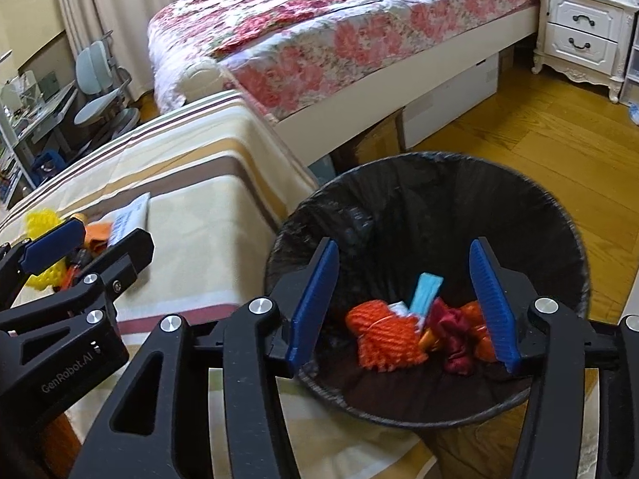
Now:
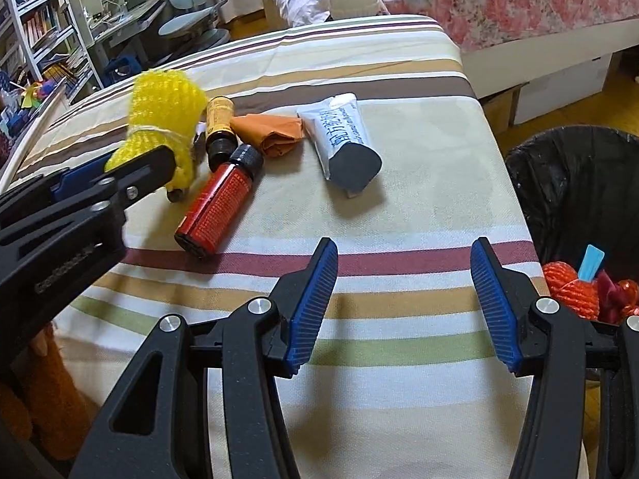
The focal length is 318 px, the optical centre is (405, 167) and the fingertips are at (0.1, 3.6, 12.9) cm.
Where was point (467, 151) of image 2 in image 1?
[204, 231]
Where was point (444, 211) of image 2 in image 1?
[178, 284]
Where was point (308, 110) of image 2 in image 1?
[120, 214]
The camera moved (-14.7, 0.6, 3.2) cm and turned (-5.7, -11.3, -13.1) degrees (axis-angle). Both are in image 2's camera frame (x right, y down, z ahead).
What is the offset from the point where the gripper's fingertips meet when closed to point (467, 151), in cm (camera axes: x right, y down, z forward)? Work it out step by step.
Same point in image 1: (204, 231)
Lens distortion: too large to triangulate
Estimated depth: about 18.8 cm
Right of the camera = (x - centre x) * depth / focal length = (467 - 405) * 18.8 / 318 = 3.7 cm
Down from the camera = (y - centre y) * depth / focal length = (151 - 167) * 18.8 / 318 = -0.9 cm
Offset = (right, down, depth) - fingertips = (3.7, -0.9, 18.8) - (0.1, 3.6, 12.9) = (3.6, -4.5, 5.9) cm
If I closed now, would that point be between the fingertips? no
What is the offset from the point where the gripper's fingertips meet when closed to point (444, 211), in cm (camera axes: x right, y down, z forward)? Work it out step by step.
Same point in image 1: (178, 284)
Lens distortion: too large to triangulate
Estimated depth: about 15.8 cm
Right of the camera = (x - centre x) * depth / focal length = (444 - 405) * 15.8 / 318 = 1.9 cm
Down from the camera = (y - centre y) * depth / focal length = (211 - 167) * 15.8 / 318 = 2.2 cm
Offset = (right, down, depth) - fingertips = (1.9, 2.2, 15.8) - (0.1, 3.6, 12.9) = (1.8, -1.4, 2.9) cm
If I closed now, would that point be between the fingertips? no
